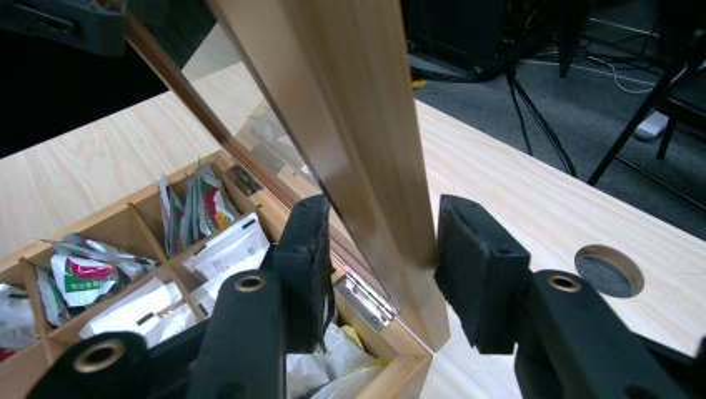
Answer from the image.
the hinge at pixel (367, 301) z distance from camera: 20.4 cm
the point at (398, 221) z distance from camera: 8.0 cm
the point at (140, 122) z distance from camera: 46.9 cm
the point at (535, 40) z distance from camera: 168.5 cm
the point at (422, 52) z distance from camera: 172.8 cm
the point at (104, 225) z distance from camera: 25.6 cm
